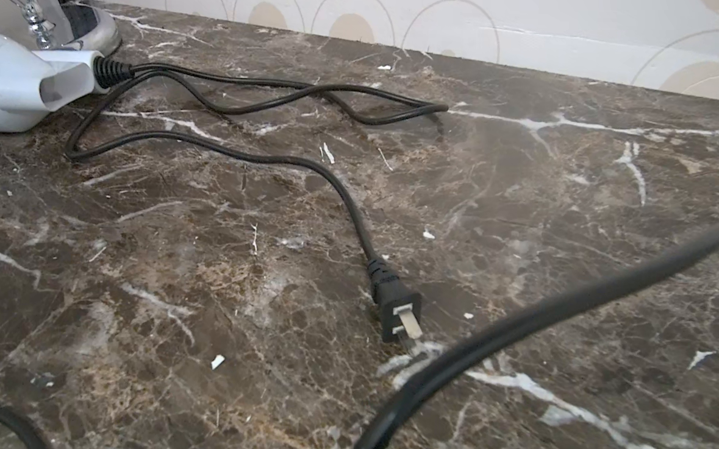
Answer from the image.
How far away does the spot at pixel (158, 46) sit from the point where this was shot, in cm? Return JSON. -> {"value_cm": 45.0}
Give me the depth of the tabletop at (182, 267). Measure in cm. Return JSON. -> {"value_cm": 22.4}
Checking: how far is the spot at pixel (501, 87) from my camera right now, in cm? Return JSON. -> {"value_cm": 38.6}
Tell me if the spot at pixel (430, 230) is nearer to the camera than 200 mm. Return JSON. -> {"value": false}
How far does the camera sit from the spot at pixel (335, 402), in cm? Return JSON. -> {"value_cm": 17.2}
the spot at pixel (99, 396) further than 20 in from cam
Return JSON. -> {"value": false}
